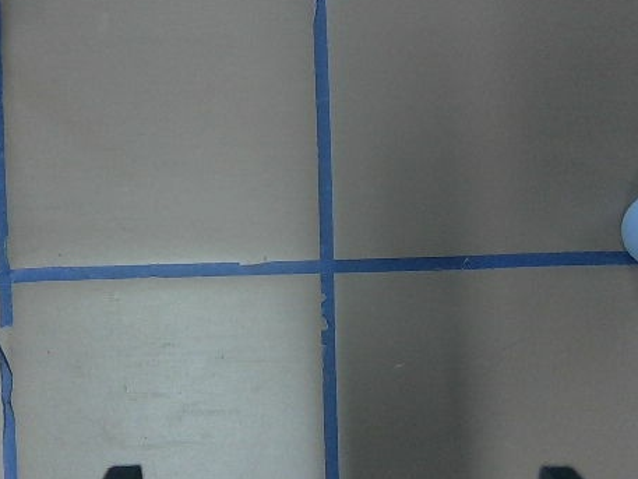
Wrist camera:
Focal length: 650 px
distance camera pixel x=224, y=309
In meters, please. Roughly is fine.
0.48 meters
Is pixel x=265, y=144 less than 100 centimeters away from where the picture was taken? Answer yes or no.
yes
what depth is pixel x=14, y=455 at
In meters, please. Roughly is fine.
0.47 meters
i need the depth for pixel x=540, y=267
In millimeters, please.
479 millimeters
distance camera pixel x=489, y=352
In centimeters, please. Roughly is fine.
48 centimeters
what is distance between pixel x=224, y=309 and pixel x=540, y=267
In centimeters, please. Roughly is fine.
23 centimeters
